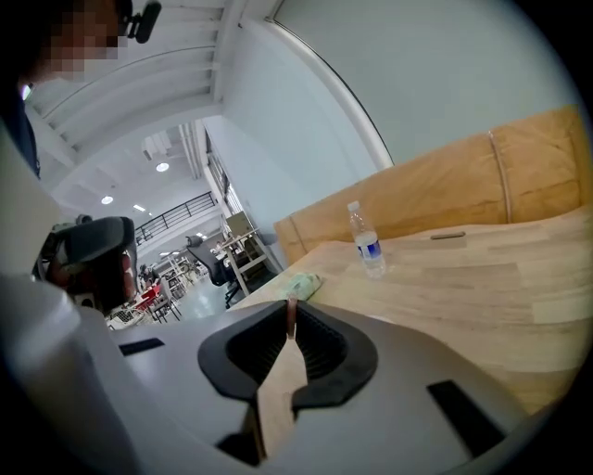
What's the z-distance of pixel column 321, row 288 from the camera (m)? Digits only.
0.47
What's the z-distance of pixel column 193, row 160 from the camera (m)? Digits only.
4.78
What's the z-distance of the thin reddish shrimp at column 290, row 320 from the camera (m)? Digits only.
0.10
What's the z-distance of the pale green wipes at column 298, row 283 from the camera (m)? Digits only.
0.45
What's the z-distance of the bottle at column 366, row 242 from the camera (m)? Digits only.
0.35
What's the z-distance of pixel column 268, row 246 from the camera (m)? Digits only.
1.66
